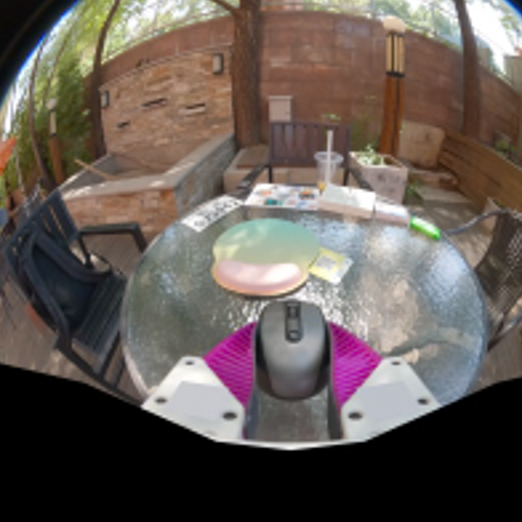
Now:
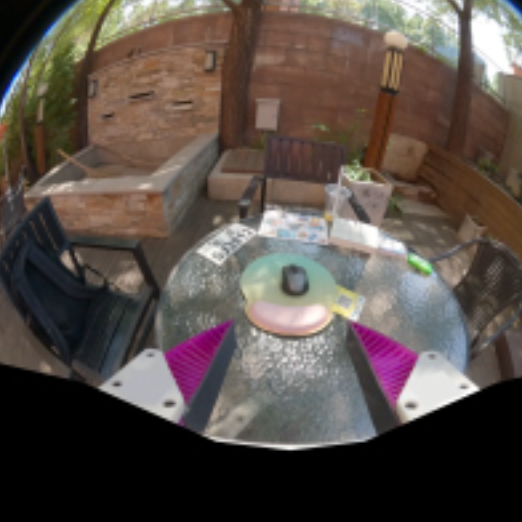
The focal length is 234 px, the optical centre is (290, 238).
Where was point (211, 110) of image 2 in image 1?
[224, 111]
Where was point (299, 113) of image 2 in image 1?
[312, 107]
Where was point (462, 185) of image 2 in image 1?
[481, 168]
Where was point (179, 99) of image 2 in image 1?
[192, 103]
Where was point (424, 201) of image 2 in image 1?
[446, 187]
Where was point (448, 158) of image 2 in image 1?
[465, 142]
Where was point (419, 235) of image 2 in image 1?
[441, 221]
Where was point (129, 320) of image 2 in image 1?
hidden
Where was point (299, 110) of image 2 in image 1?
[312, 105]
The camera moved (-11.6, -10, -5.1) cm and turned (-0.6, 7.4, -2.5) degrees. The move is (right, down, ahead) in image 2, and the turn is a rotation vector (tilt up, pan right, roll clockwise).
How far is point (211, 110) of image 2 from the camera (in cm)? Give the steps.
In image 1: (224, 111)
Lens distortion: too large to triangulate
Depth by eye ≈ 274.0 cm
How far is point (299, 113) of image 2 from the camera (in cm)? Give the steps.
In image 1: (312, 107)
Lens distortion: too large to triangulate
Depth by eye ≈ 307.5 cm
